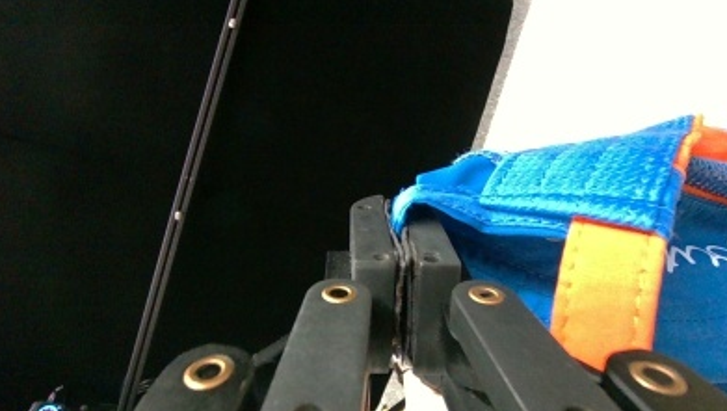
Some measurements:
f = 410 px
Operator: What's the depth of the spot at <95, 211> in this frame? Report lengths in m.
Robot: 0.992 metres
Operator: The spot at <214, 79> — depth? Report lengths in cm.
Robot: 101.1 centimetres
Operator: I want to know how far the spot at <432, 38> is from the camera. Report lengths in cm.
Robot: 118.7 centimetres
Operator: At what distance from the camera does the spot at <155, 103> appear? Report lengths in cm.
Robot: 98.1 centimetres
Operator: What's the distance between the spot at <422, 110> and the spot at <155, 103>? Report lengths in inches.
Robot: 29.1 inches
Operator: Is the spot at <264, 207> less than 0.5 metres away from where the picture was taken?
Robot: no
